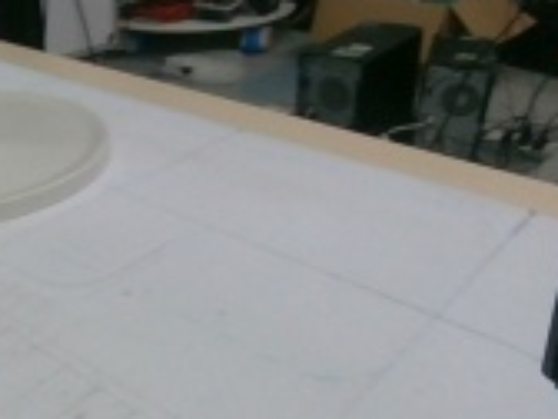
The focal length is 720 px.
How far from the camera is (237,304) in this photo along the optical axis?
1.109 ft

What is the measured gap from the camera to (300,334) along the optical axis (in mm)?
322

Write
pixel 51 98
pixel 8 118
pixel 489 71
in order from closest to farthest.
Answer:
pixel 8 118, pixel 51 98, pixel 489 71

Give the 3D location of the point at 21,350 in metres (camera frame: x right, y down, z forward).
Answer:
(-0.109, 0.061, 0.294)

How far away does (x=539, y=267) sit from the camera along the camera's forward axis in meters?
0.387

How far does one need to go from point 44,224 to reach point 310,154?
191 millimetres

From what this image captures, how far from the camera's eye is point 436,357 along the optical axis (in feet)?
1.041

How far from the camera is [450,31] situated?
2671 millimetres

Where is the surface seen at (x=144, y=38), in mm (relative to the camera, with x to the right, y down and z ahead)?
(-602, -767, 3186)

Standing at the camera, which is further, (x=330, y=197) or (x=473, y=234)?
(x=330, y=197)

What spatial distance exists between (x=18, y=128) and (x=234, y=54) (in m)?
2.752

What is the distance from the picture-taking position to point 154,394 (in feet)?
0.913

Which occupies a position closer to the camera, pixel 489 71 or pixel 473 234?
pixel 473 234

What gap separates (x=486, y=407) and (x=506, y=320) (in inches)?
2.41

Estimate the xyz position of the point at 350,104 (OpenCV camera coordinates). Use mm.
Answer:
(162, -253, 1821)

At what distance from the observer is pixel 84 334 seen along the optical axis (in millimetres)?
307

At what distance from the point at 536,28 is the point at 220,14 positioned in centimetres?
122.4

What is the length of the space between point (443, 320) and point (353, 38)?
1.692 metres

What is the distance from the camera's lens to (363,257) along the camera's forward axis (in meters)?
0.383

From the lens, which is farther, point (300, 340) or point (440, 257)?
point (440, 257)

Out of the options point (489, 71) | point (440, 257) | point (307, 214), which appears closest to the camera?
point (440, 257)

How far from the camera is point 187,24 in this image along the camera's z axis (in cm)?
305.8

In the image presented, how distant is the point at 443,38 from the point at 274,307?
181.8cm
